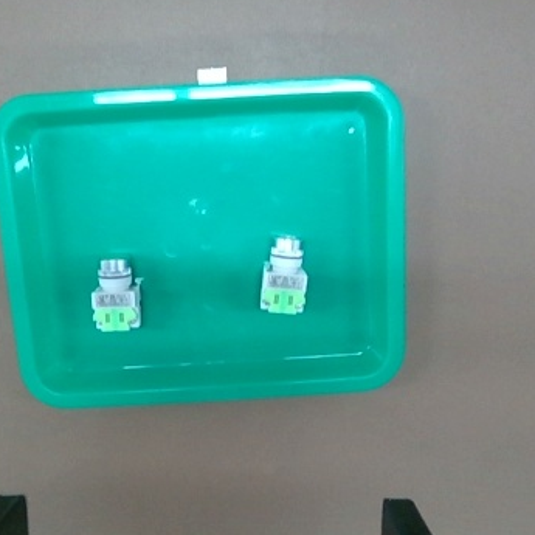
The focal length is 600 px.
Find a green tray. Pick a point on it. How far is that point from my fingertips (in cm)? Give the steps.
Where the fingertips would meet: at (207, 511), depth ≈ 16.4 cm
Green tray: at (180, 180), depth ≈ 51.4 cm
Forward = object depth − fingertip depth = 51.4 − 16.4 = 35.0 cm
Right of the fingertips ≈ -4.5 cm
Down from the fingertips ≈ -15.1 cm
Straight-line distance = √(forward² + right² + down²) = √(35.0² + (-4.5)² + (-15.1)²) = 38.4 cm
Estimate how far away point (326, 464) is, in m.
0.572
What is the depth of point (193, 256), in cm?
52.8
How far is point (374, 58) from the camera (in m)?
0.497
